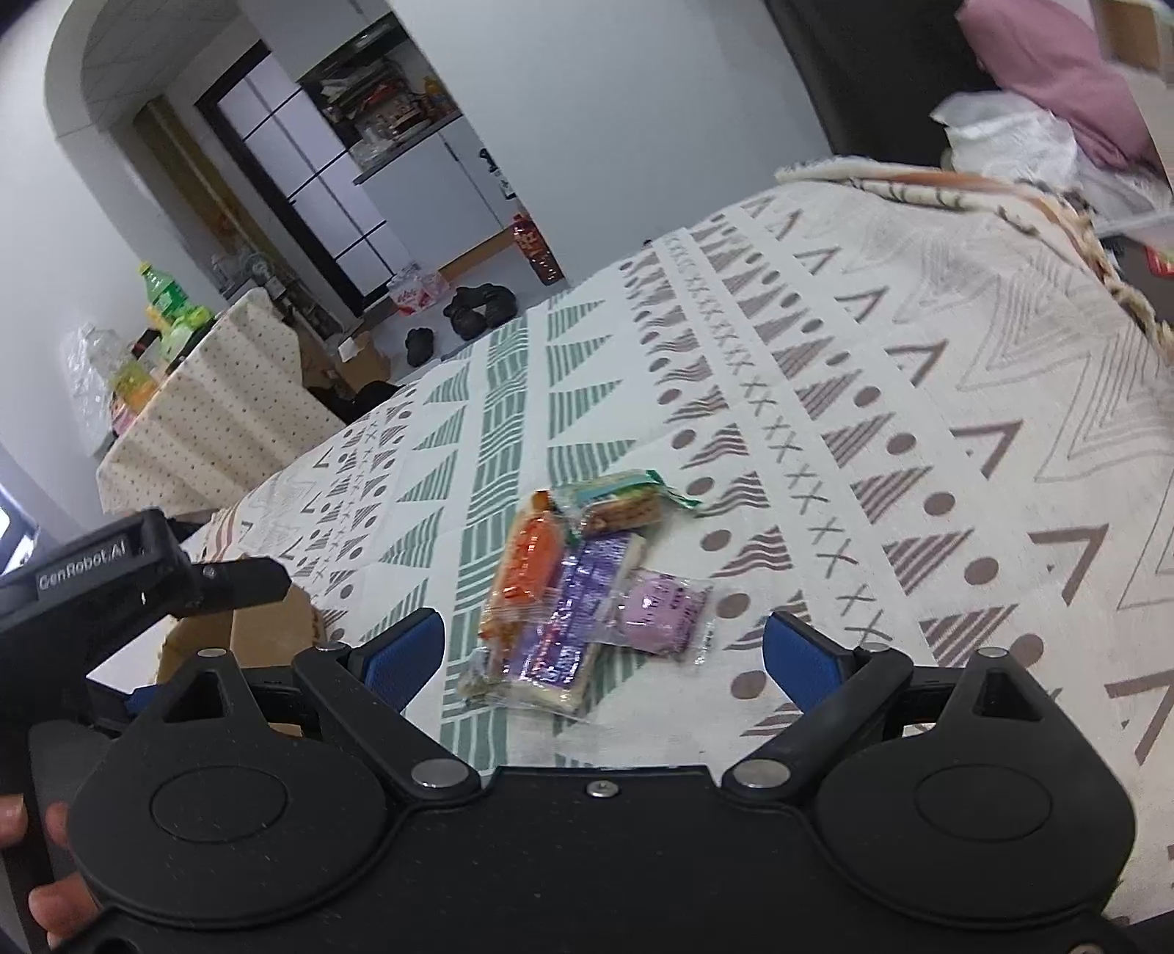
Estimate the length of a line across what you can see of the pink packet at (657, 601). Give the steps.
Actual span ~ 4.0 cm
Edge pixels: (646, 653), (664, 573)
Span in pixels = sqrt((664 - 646)**2 + (653 - 573)**2) = 82 px
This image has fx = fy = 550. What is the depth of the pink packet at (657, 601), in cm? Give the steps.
Depth = focal length * actual span / span in pixels = 550 * 4.0 / 82 = 26.8 cm
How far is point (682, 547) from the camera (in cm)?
30.7
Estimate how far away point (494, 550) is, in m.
0.39
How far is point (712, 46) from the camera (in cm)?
108.3
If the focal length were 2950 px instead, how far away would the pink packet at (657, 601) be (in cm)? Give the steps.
Depth = focal length * actual span / span in pixels = 2950 * 4.0 / 82 = 143.9 cm
